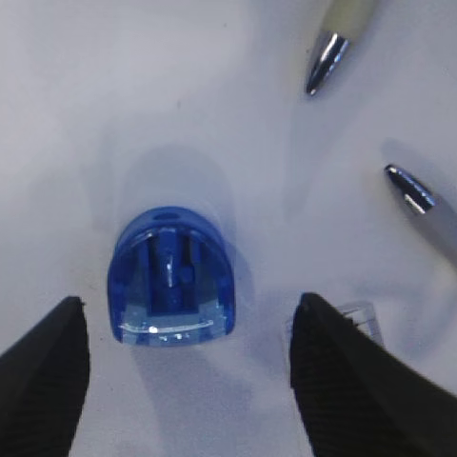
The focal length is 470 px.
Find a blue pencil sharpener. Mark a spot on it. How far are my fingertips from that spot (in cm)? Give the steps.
Where the fingertips would meet: pixel (187, 308), depth ~ 12.1 cm
Blue pencil sharpener: pixel (169, 273), depth ~ 13.1 cm
Forward = object depth - fingertip depth = 13.1 - 12.1 = 1.0 cm
Right of the fingertips ~ -0.5 cm
Down from the fingertips ~ -0.8 cm
Distance = sqrt(forward**2 + right**2 + down**2) = sqrt(1.0**2 + (-0.5)**2 + (-0.8)**2) = 1.4 cm
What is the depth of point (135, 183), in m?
0.141
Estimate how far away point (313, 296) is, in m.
0.118
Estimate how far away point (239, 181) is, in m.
0.142
